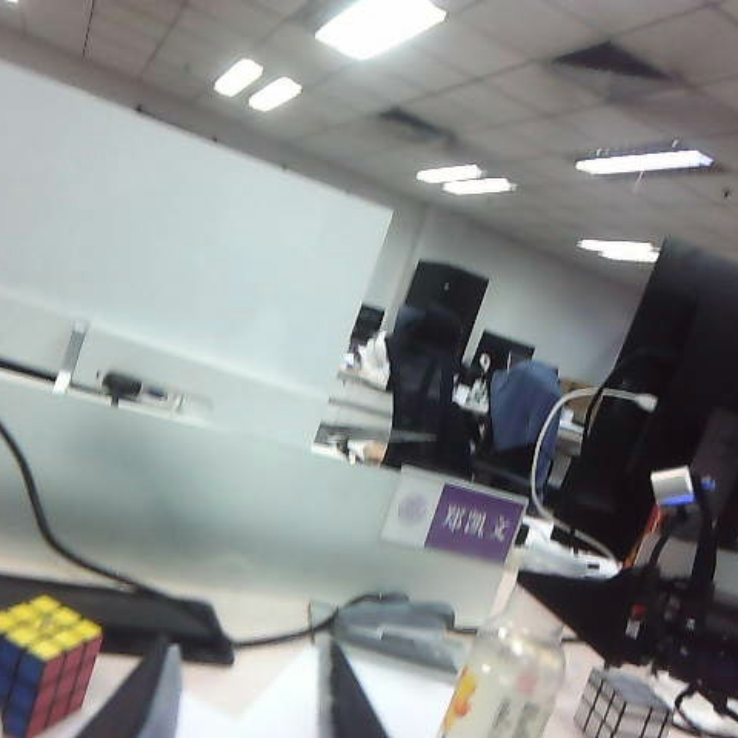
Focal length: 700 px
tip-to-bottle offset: 136mm to the right, 330mm down and 245mm forward
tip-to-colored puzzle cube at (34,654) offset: 168mm to the left, 286mm down and 230mm forward
